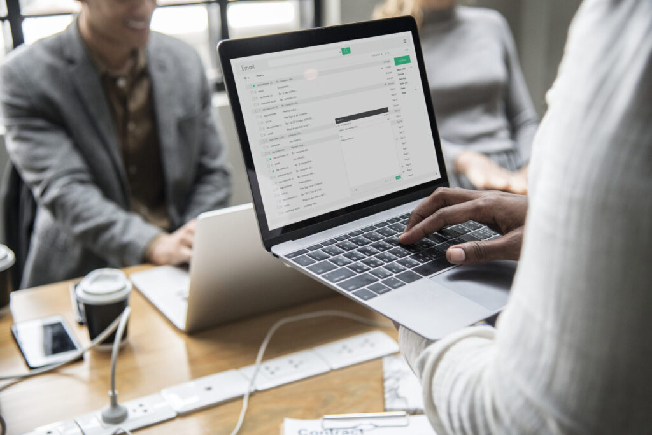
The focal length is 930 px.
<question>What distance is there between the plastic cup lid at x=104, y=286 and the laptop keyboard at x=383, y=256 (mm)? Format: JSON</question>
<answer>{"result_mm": 424}</answer>
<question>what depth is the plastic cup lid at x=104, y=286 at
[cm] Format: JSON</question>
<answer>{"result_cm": 130.0}</answer>
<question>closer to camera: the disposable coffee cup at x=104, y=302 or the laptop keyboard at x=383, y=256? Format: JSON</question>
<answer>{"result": "laptop keyboard"}</answer>
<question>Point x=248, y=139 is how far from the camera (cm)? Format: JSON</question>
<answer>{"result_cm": 111.2}</answer>
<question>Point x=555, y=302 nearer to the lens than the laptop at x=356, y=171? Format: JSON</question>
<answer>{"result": true}</answer>
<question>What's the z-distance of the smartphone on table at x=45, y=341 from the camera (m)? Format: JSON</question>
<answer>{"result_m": 1.314}</answer>
